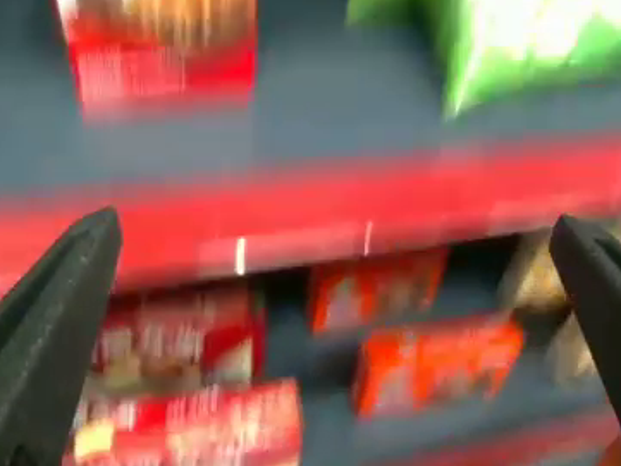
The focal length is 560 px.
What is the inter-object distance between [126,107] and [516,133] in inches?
8.80

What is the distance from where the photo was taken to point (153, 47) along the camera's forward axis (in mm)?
305

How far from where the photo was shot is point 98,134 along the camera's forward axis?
30.0 cm

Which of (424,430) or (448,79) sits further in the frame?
(424,430)

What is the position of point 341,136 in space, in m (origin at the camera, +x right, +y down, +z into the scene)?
(0.017, -0.053, 0.311)

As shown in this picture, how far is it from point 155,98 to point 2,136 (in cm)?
8.4

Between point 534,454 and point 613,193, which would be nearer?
point 613,193

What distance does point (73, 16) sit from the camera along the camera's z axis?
0.931ft

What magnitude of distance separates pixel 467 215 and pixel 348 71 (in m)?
0.12

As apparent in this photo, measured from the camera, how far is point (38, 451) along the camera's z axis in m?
0.08

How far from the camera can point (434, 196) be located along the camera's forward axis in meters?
0.32

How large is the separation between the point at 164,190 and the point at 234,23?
0.10 m

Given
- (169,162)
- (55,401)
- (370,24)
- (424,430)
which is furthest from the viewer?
(424,430)

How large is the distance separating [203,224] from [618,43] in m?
0.28

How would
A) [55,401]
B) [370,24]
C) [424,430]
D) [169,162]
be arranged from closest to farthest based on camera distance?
1. [55,401]
2. [169,162]
3. [370,24]
4. [424,430]

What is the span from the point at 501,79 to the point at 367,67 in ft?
0.27

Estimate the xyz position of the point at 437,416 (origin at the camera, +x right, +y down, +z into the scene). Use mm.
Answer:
(143, 208, 630)

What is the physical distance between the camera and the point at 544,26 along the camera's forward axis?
327 mm

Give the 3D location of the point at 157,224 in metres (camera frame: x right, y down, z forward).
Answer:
(-0.077, -0.004, 0.282)

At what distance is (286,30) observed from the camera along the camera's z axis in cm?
38.4

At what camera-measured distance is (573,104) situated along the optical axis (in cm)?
34.3

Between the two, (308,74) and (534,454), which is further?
(534,454)

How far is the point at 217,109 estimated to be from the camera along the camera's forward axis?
323 mm
